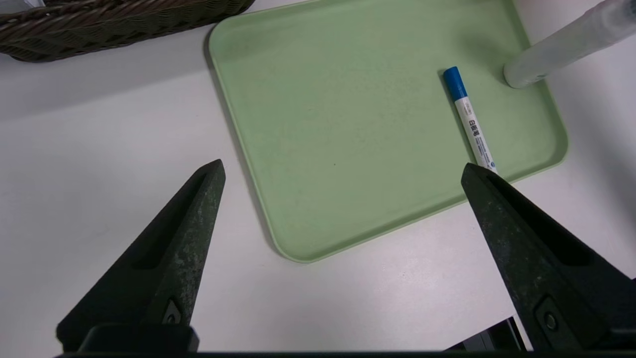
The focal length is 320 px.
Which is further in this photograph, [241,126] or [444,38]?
[444,38]

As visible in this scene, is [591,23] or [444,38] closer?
[591,23]

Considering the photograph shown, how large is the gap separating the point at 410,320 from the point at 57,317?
0.339 metres

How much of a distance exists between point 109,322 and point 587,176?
512mm

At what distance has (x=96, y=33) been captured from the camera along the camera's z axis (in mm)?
275

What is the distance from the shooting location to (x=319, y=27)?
1.195 feet

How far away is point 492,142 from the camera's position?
1.256ft

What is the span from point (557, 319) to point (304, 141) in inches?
11.34

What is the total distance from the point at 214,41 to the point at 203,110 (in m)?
0.076

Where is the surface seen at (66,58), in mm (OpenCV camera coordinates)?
(-249, -121, 315)

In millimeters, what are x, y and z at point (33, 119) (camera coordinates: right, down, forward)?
(-272, -59, 303)

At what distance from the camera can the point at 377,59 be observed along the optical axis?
0.371 metres

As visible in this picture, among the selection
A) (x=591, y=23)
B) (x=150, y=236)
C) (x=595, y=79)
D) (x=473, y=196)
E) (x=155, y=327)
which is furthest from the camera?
(x=595, y=79)

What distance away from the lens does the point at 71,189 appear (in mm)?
301

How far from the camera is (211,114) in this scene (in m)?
0.332

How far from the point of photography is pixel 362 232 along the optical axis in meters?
0.342

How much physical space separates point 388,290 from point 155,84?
1.061ft

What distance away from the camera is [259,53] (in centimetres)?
34.8

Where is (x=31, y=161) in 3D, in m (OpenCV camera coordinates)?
(-0.269, -0.019, 0.298)

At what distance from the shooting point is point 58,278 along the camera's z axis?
0.949 feet

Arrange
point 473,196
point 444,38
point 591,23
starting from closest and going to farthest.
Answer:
point 473,196, point 591,23, point 444,38

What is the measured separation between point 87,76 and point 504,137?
465 millimetres
